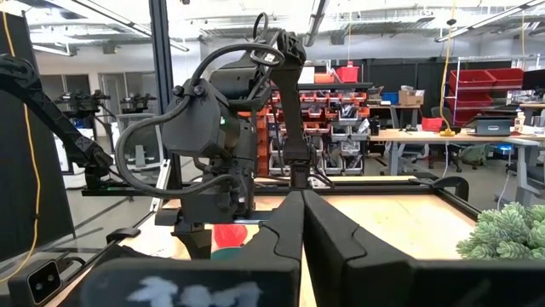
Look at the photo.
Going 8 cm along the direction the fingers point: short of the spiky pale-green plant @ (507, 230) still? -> yes
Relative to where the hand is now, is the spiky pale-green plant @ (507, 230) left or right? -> I'd say right.
